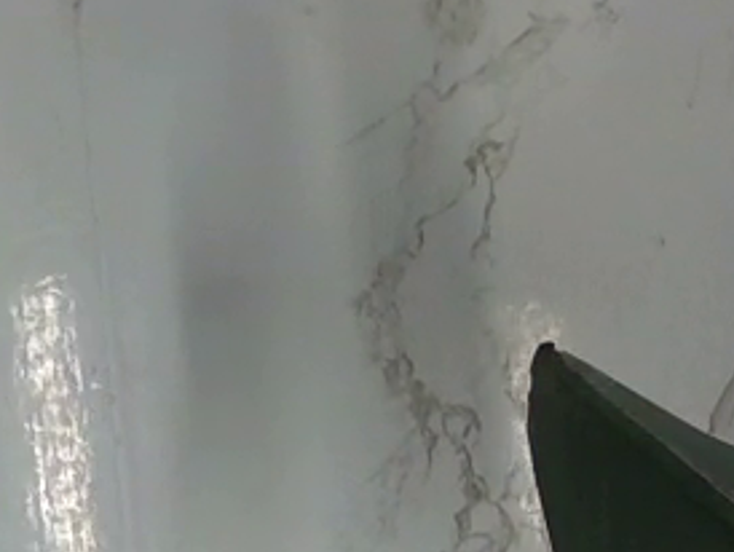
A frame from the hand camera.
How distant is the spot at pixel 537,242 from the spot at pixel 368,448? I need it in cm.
5.6 cm
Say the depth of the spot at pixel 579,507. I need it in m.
0.130 m
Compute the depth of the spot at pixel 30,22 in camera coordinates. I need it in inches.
8.6 in
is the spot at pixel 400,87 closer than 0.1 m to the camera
No
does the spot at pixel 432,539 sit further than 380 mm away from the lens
No
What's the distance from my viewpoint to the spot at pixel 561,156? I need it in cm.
22.2 cm
